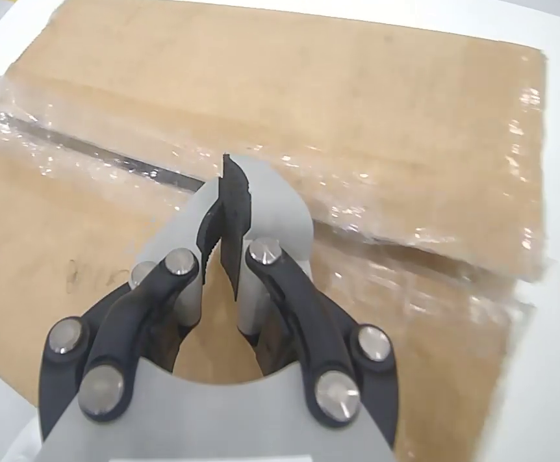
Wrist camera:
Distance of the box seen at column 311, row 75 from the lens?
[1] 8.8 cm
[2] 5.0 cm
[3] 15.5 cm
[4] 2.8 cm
3
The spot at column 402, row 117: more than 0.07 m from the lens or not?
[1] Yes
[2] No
1
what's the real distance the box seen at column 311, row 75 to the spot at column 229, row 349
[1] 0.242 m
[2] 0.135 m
2
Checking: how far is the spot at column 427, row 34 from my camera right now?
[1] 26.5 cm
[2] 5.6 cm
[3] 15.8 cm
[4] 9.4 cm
3
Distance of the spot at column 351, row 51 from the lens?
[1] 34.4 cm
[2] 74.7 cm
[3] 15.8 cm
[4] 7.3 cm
3
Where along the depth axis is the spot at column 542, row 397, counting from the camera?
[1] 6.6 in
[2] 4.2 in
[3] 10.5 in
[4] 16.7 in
3
